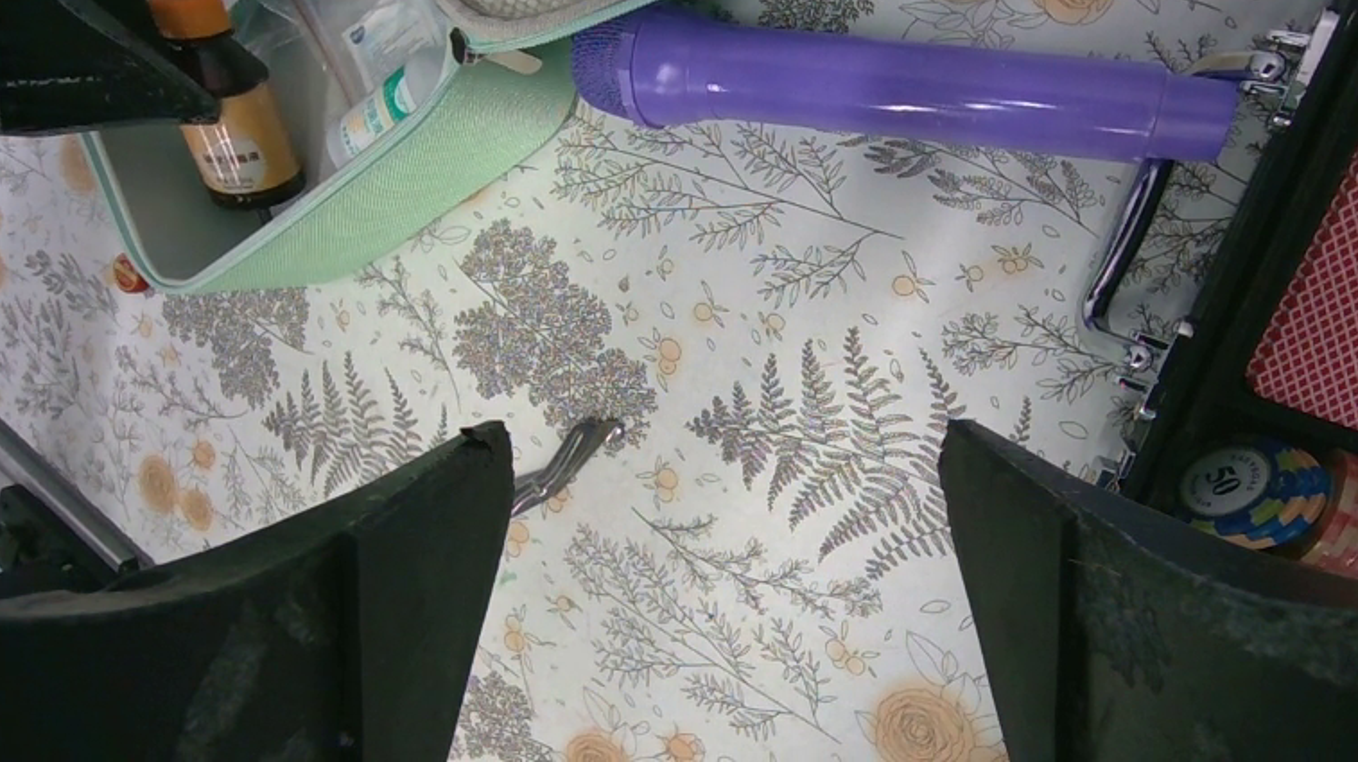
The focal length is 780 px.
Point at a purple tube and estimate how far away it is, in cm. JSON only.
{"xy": [693, 67], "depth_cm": 28.7}
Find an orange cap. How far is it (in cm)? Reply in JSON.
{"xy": [192, 17], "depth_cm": 33.9}
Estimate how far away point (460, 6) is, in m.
0.27
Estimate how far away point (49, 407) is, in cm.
55.3
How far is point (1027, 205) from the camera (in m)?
0.29
